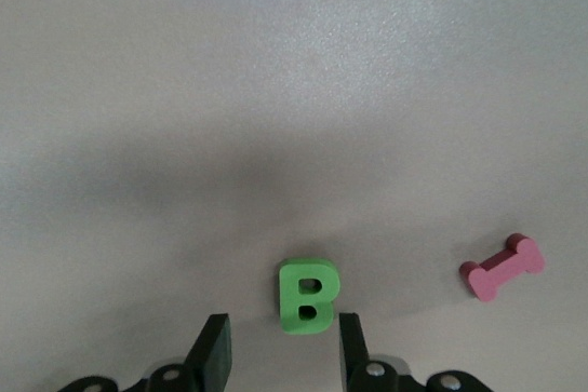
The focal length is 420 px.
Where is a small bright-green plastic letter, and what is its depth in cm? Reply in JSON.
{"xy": [310, 282], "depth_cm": 17.4}
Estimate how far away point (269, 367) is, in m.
0.182
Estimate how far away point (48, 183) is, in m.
0.163
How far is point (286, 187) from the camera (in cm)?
16.9
